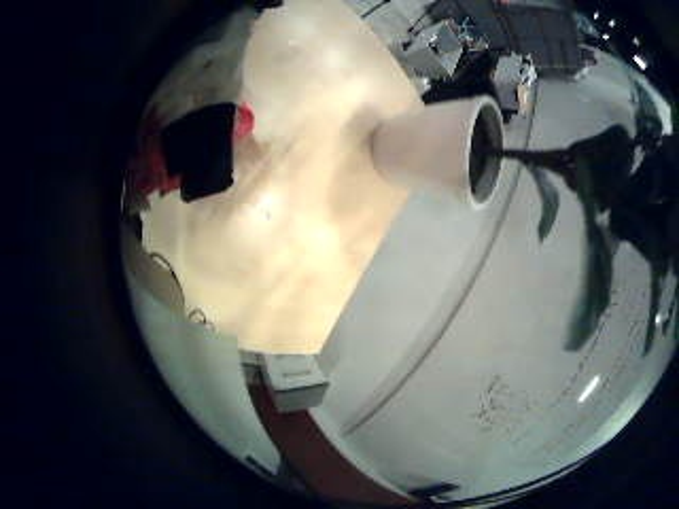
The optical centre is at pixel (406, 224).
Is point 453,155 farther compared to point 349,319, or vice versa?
point 349,319

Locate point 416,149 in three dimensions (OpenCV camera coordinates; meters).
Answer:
(0.014, -0.110, 0.222)

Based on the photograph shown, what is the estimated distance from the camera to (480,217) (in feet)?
2.45

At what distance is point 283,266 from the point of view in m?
0.25

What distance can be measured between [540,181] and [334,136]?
0.33 meters

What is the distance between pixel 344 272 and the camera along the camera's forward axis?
357mm

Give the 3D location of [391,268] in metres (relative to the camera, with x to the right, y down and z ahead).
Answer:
(-0.091, 0.256, 0.901)

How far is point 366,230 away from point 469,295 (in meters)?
0.56

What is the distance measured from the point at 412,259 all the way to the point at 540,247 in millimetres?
624

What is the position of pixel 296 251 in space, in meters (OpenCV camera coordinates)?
(-0.210, 0.051, 0.261)

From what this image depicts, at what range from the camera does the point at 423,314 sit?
71.3cm

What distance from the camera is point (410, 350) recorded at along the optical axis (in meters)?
0.67

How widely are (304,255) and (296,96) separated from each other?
285 mm

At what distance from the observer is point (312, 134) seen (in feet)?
0.72

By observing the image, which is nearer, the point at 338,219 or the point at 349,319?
the point at 338,219

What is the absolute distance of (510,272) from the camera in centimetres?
58.8

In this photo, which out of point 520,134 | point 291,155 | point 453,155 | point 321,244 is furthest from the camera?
point 520,134

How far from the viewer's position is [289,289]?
26.8 centimetres

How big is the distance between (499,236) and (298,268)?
0.75 metres

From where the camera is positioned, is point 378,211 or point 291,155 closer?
point 291,155

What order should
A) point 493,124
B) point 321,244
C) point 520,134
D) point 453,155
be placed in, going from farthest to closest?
point 520,134
point 321,244
point 493,124
point 453,155

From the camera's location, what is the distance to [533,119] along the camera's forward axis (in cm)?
77.1

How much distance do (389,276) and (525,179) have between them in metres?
0.91
